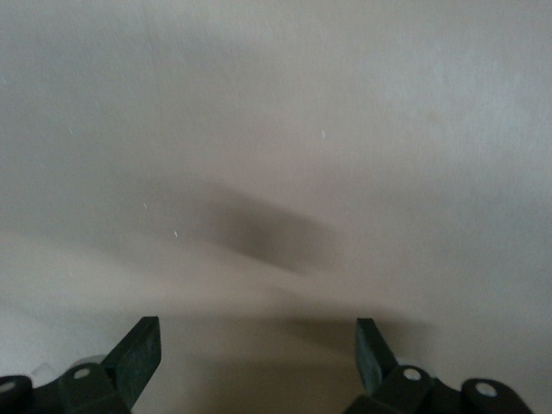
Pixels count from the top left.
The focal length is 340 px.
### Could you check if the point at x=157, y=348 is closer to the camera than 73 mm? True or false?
False

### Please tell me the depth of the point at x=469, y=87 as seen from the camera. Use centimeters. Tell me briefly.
Measured from the camera, the point at x=469, y=87 is 16.8 cm away.

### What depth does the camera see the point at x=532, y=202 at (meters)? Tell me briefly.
Looking through the camera, the point at x=532, y=202 is about 0.187 m away.

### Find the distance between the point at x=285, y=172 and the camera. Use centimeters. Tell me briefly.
Relative to the camera, the point at x=285, y=172 sits at a depth of 19.2 cm.

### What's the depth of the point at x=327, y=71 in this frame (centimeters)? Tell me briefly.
The range from the camera to the point at x=327, y=71 is 17.1 cm.

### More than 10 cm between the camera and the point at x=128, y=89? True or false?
True

